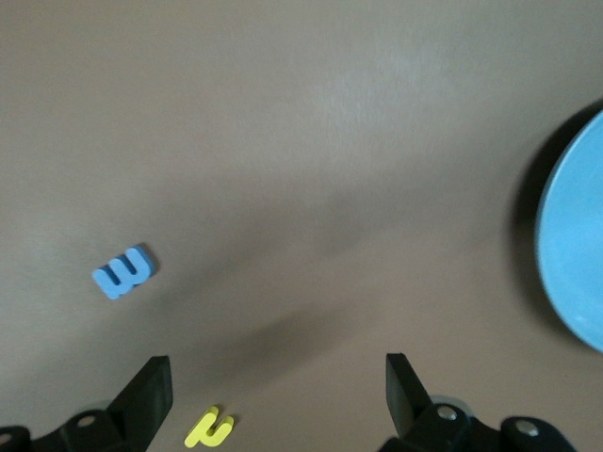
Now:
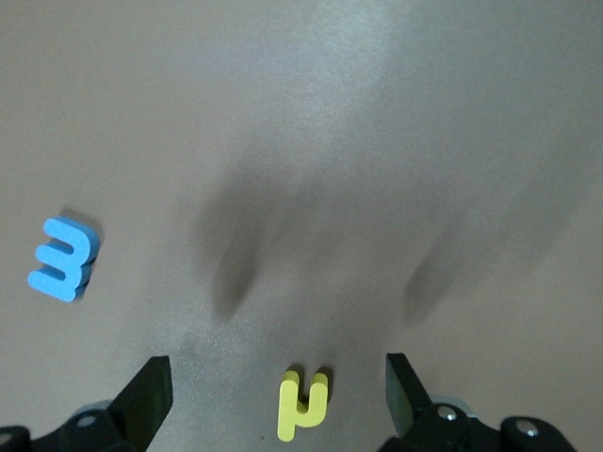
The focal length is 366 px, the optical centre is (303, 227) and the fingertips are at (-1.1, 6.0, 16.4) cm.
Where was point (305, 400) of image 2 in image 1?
[213, 428]
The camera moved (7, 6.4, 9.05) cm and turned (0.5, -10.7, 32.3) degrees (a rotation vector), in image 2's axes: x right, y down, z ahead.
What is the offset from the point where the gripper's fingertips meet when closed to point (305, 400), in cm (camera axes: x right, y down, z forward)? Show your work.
Same point in image 1: (213, 428)
Lens distortion: small
Corrected for the turn = (213, 428) rotated by (-0.5, 10.7, -32.3) degrees = (401, 431)
Shift in x = 401 - 305 = 96 px
Pixels from centre = 401 - 303 = 98 px
Depth = (focal length * move right - pixels from centre * move ahead) / shift = (366 * 7 - 98 * 9.05) / 96 = (2562 - 886.9) / 96 = 1675.1 / 96 = 17.4 cm
Right of the camera = (x - centre x) * depth / focal length = (305 - 303) * 17.4 / 366 = 0.1 cm
Down from the camera = (y - centre y) * depth / focal length = (400 - 227) * 17.4 / 366 = 8.2 cm
Offset = (right, down, depth) - fingertips = (0.1, 8.2, 17.4) - (-1.1, 6.0, 16.4) = (1.2, 2.2, 1.0) cm
Would closing now pinch that exact spot? no
